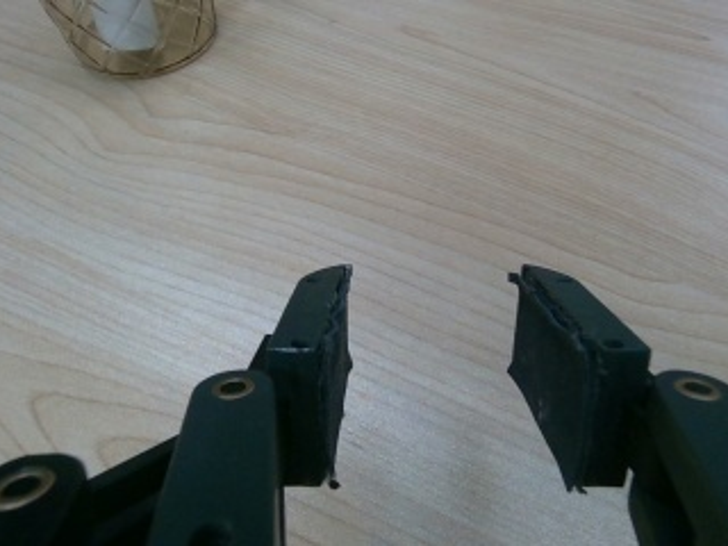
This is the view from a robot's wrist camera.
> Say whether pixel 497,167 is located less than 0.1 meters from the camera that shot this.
no
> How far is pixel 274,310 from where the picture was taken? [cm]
roughly 16.8 centimeters
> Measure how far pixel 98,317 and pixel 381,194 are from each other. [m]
roughly 0.108 meters
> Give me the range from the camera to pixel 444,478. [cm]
roughly 13.6 centimeters
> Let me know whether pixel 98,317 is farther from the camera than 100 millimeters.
yes
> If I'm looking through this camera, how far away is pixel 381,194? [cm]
roughly 19.2 centimeters
